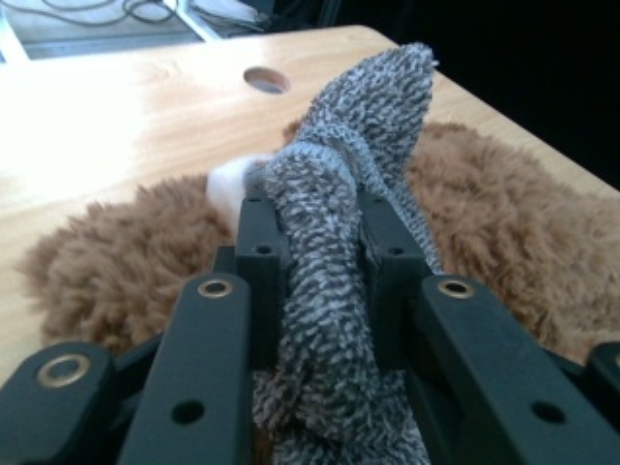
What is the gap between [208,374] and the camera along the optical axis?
56 mm

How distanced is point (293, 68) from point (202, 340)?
433 millimetres

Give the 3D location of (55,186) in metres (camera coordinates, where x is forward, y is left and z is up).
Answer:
(0.255, 0.161, 0.029)

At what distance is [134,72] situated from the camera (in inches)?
14.38

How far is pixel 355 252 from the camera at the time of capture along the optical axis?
9.4cm

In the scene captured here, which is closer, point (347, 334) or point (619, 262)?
point (347, 334)

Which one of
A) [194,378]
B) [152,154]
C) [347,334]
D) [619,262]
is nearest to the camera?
[194,378]

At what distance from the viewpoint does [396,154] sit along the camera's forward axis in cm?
13.8

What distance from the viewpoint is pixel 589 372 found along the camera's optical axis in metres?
0.063

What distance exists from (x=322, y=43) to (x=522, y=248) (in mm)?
409

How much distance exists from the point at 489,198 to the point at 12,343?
23.3 centimetres

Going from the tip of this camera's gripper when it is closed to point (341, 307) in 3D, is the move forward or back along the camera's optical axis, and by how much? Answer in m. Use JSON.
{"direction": "back", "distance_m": 0.021}

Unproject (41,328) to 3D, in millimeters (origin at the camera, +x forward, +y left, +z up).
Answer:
(195, 130, -47)

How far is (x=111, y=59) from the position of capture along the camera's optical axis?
36.9 centimetres

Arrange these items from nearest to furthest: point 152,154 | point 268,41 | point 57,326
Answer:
point 57,326 → point 152,154 → point 268,41

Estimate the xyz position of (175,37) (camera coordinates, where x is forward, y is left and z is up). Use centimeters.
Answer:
(173.0, 56.7, 81.8)

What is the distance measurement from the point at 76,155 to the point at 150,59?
156 mm

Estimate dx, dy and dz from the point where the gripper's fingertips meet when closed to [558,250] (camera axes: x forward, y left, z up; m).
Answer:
(0.089, -0.115, -0.013)

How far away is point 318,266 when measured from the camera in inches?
3.55

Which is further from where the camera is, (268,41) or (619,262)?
(268,41)

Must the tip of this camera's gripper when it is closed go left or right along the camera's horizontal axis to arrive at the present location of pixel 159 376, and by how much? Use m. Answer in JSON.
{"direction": "left", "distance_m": 0.019}

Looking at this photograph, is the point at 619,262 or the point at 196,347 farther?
the point at 619,262

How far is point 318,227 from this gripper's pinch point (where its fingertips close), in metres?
0.014

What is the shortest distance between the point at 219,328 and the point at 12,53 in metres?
1.603

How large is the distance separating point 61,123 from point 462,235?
0.282 meters

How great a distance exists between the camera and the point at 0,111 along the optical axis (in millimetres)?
287

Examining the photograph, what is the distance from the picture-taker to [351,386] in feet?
0.282
